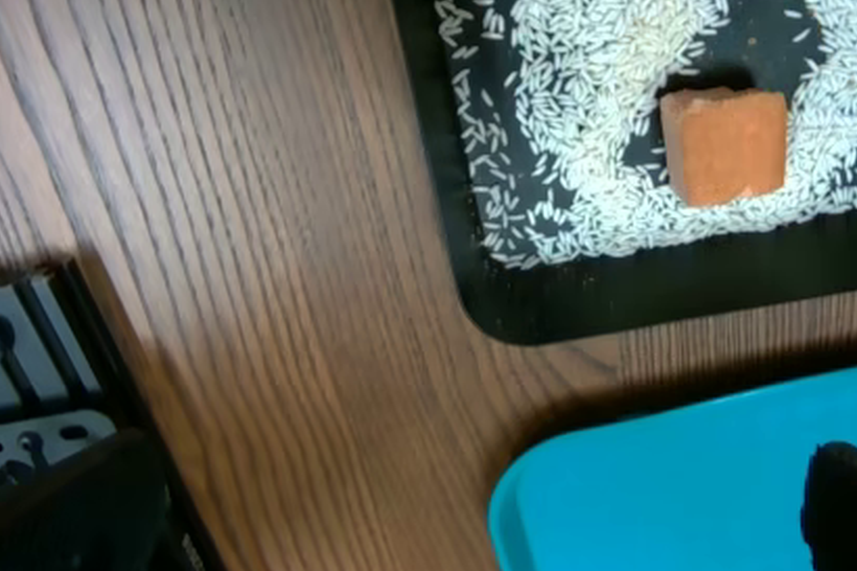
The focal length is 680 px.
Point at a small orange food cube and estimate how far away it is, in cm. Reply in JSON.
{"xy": [726, 124], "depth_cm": 22.2}
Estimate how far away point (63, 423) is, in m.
0.264
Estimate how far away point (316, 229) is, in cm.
25.9
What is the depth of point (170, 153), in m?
0.245
